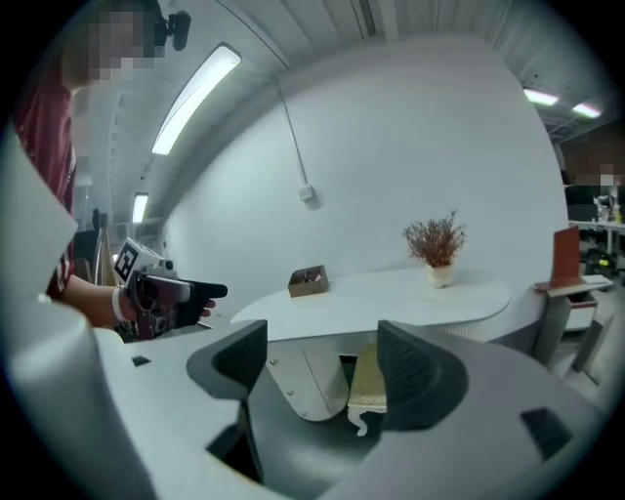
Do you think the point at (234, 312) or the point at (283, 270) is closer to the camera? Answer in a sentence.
Out of the point at (234, 312) and the point at (283, 270), closest to the camera is the point at (283, 270).

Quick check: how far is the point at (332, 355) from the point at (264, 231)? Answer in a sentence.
The distance of the point at (332, 355) from the point at (264, 231) is about 991 millimetres.

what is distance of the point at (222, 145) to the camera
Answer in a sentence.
The range from the camera to the point at (222, 145) is 1236 millimetres.

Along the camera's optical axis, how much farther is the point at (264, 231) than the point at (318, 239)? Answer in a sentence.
Along the optical axis, the point at (264, 231) is offset behind the point at (318, 239) by 172 millimetres.

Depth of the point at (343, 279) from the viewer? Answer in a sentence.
The point at (343, 279) lies at roughly 896 millimetres from the camera.

